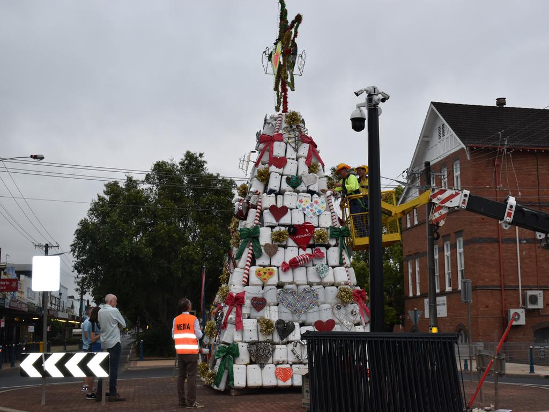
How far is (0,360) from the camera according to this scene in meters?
29.5

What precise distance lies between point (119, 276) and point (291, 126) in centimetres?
2082

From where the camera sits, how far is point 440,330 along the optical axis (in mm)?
33688

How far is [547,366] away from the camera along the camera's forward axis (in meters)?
27.3

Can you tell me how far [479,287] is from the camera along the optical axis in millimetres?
30438

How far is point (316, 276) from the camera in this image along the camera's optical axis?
13609 millimetres

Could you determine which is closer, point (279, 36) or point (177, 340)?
point (177, 340)

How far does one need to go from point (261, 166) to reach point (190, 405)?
5631mm

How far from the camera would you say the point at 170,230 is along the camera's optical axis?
3288 cm

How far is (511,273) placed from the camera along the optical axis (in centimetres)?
3075

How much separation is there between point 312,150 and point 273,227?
207 cm

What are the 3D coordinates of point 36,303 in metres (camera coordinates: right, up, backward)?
(-23.78, -9.79, -65.00)

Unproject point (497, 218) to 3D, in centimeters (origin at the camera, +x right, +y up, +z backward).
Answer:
(483, -27, -1406)

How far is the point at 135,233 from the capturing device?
33094 millimetres

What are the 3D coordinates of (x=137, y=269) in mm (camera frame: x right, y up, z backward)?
(-6929, -3186, -32875)

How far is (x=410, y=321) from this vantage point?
40.4m

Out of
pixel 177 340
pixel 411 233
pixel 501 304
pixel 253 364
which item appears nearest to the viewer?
pixel 177 340

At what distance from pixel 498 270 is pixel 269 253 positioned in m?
20.4

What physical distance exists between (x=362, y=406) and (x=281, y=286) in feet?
19.3

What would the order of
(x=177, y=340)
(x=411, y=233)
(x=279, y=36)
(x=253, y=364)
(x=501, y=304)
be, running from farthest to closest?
(x=411, y=233), (x=501, y=304), (x=279, y=36), (x=253, y=364), (x=177, y=340)

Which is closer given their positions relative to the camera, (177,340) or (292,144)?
(177,340)

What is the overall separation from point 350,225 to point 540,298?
1974 cm

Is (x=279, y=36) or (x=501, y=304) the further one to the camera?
(x=501, y=304)
